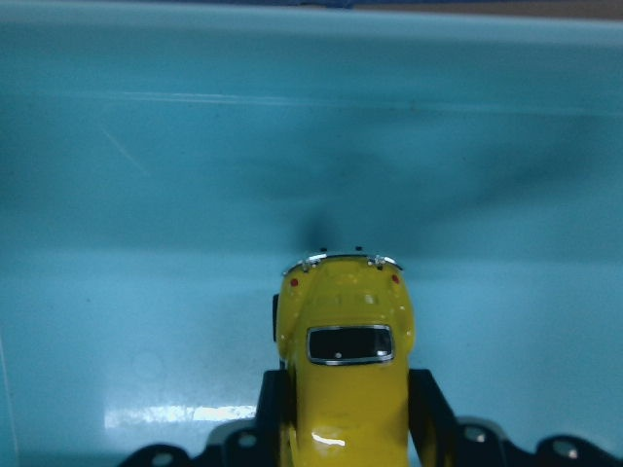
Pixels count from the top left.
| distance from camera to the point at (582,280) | 19.5 centimetres. |
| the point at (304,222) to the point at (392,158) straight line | 4.4 centimetres. |
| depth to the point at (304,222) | 18.6 centimetres. |
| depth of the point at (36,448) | 20.4 centimetres. |
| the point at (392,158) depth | 18.1 centimetres. |
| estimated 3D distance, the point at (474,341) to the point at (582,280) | 5.4 centimetres. |
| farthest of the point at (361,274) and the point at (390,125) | The point at (390,125). |
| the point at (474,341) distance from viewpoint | 19.6 centimetres. |
